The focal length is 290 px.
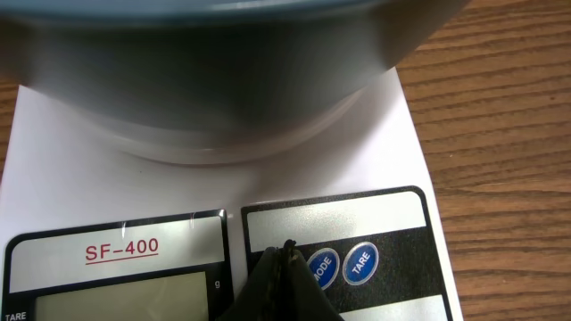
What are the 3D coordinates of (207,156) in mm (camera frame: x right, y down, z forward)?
(-28, -2, 104)

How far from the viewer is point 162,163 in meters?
0.103

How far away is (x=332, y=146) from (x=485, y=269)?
8.6 centimetres

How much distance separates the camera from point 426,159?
138 millimetres

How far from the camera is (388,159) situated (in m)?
0.111

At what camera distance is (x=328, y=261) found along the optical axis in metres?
0.099

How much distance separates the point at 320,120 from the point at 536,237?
113mm

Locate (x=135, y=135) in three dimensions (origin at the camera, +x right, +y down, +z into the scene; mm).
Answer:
(-53, -9, 101)

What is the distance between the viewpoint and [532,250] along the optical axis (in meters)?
0.127

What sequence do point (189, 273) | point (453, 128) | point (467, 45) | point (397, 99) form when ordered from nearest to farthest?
1. point (189, 273)
2. point (397, 99)
3. point (453, 128)
4. point (467, 45)

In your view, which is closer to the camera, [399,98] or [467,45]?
[399,98]

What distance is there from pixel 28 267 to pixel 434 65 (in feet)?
0.642

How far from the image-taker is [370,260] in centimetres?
10.1

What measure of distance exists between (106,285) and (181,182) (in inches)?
1.54

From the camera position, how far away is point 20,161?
0.323ft

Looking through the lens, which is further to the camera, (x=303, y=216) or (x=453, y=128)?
(x=453, y=128)

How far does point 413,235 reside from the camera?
4.11 inches

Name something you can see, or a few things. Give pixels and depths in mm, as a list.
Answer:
- white scale (402, 134): 116 mm
